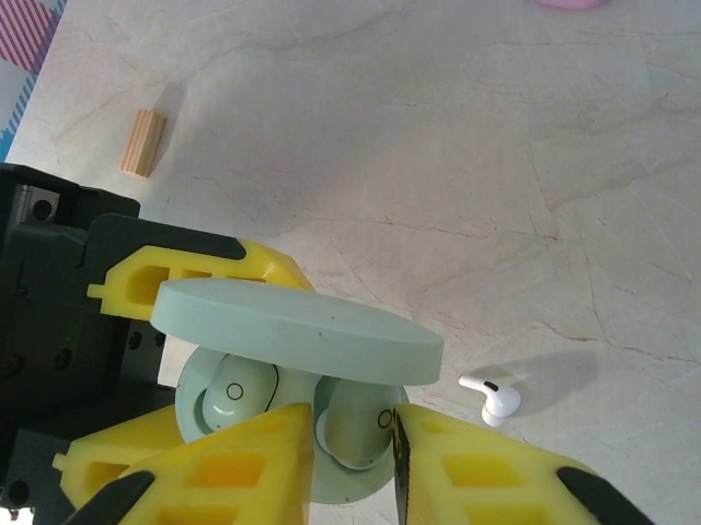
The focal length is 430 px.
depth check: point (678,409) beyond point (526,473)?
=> Yep.
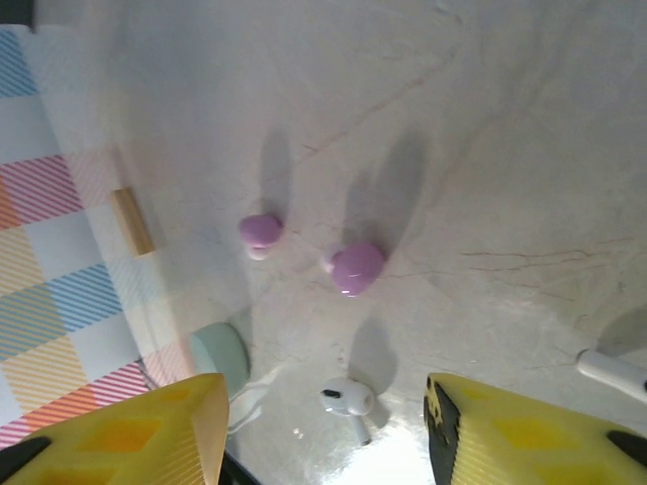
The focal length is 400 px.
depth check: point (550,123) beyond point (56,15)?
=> Nope.
